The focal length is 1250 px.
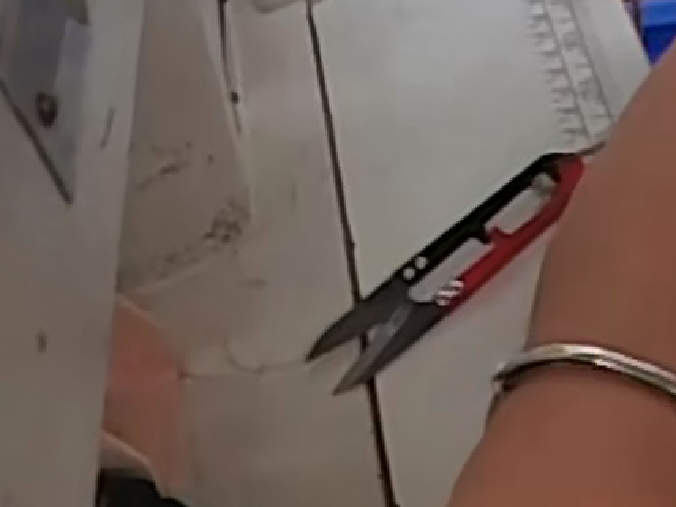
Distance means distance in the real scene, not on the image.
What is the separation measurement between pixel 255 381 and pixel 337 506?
1.88 inches

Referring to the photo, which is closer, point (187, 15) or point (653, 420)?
point (653, 420)

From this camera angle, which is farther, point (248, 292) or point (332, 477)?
point (248, 292)

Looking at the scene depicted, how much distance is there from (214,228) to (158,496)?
9.6 centimetres

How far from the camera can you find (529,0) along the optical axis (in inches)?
18.18

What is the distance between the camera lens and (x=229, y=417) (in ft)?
1.15

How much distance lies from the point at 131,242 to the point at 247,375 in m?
0.05

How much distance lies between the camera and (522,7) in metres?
0.46

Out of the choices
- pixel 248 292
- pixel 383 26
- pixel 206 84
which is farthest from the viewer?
pixel 383 26

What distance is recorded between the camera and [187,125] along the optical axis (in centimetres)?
34.8

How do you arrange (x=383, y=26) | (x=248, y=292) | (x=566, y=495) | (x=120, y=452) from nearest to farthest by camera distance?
(x=566, y=495) < (x=120, y=452) < (x=248, y=292) < (x=383, y=26)

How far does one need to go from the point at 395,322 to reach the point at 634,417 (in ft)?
0.34

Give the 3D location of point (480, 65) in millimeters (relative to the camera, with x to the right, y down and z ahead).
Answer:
(50, -66, 443)

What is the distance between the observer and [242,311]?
377 mm

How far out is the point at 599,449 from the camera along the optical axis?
0.27 m

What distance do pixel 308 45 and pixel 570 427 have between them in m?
0.23

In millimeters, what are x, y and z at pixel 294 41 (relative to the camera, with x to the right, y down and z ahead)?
(-16, -77, 461)

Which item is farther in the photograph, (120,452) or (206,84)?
(206,84)

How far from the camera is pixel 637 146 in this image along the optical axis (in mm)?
343

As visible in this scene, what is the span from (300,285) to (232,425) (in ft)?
0.18

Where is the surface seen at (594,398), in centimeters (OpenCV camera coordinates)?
(5.7, 3.2, 27.7)

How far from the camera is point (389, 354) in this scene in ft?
1.18

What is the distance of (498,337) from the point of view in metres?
0.36
